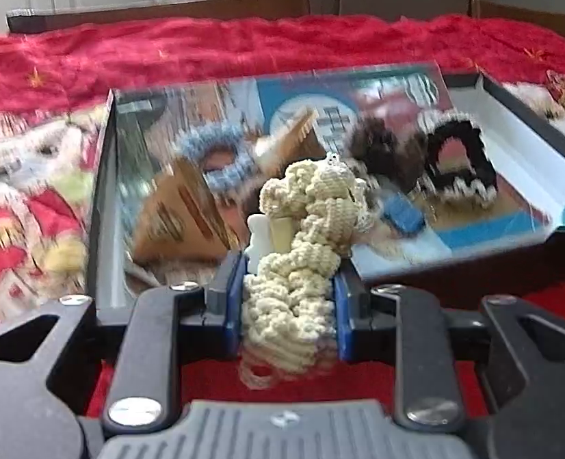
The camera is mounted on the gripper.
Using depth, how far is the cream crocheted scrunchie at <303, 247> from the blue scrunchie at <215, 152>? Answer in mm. 197 mm
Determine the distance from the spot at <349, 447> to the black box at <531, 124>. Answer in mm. 370 mm
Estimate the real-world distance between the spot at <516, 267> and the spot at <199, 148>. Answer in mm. 203 mm
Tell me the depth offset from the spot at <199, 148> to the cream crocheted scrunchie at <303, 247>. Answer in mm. -176 mm
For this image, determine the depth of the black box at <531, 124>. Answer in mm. 360 mm
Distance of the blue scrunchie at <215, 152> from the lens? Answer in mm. 326 mm
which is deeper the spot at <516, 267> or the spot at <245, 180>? the spot at <245, 180>
